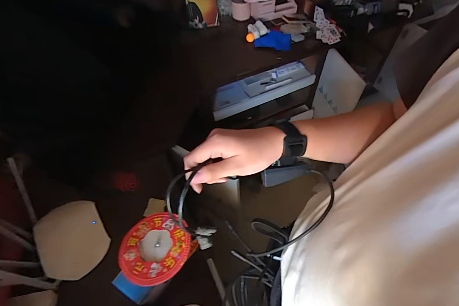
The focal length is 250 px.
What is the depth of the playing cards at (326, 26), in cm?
134.8
